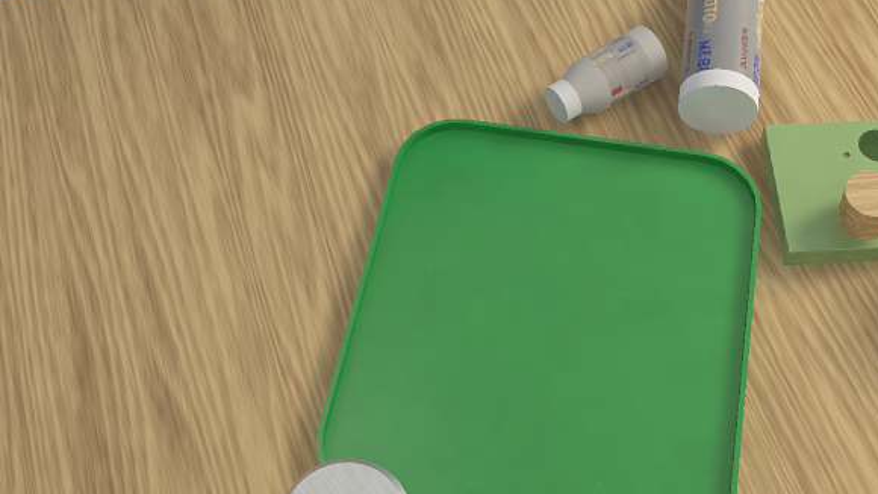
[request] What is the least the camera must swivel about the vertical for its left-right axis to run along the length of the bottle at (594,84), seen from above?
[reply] ~33°.
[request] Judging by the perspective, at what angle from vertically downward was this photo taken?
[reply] ~32°.
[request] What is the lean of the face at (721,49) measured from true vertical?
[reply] ~85°.
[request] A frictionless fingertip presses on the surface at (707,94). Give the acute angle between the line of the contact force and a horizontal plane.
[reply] ~0°.
